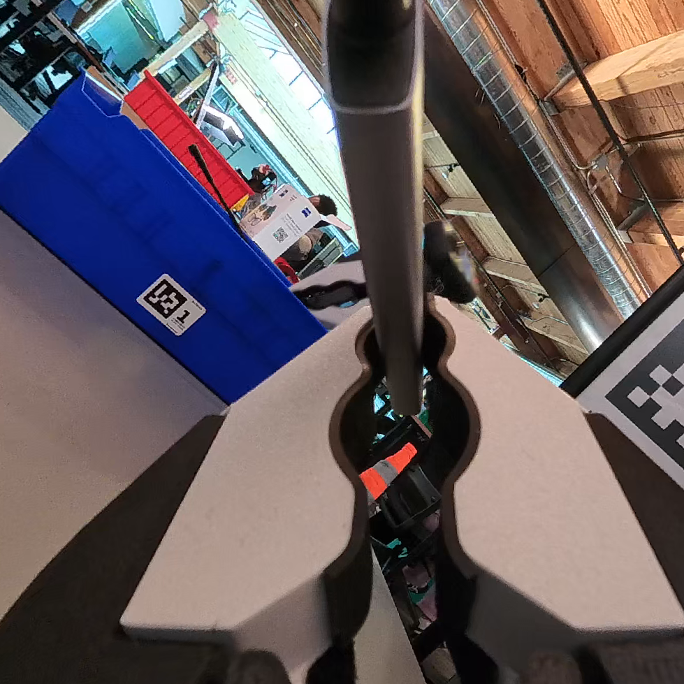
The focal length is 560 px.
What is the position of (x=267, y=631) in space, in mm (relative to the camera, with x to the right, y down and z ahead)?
(-8, 33, 64)

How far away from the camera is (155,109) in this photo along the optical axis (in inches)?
66.54

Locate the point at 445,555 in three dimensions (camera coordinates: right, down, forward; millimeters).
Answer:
(14, 28, 72)

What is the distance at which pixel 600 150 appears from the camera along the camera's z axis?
14.401 ft

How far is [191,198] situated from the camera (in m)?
0.414

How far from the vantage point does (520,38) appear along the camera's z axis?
413.7 cm

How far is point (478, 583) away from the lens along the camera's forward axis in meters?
0.066

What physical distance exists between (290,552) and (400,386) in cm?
5.9

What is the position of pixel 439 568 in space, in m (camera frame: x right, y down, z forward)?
(0.014, 0.032, 0.075)

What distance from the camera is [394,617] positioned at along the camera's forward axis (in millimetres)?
402

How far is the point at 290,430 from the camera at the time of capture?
0.092 m

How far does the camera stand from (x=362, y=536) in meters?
0.073

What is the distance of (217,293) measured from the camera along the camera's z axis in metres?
0.442
